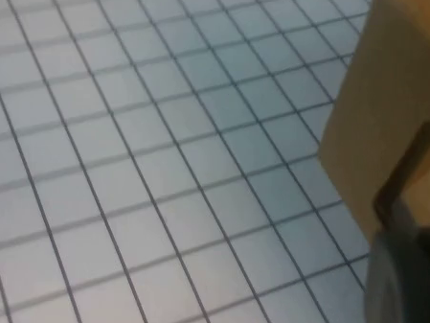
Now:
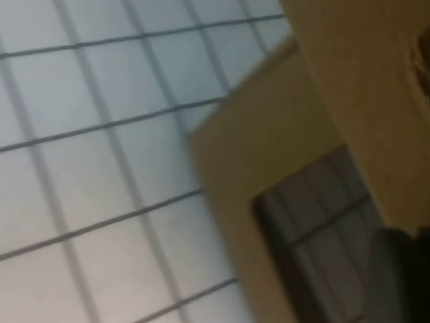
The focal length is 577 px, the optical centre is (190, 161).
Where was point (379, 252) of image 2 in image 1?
on the gripper
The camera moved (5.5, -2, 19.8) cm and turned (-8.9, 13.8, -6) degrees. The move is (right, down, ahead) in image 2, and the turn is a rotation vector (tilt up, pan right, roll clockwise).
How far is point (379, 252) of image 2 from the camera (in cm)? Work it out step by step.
In image 1: it moves with the camera, so can't triangulate
Estimated depth ≈ 10.9 cm
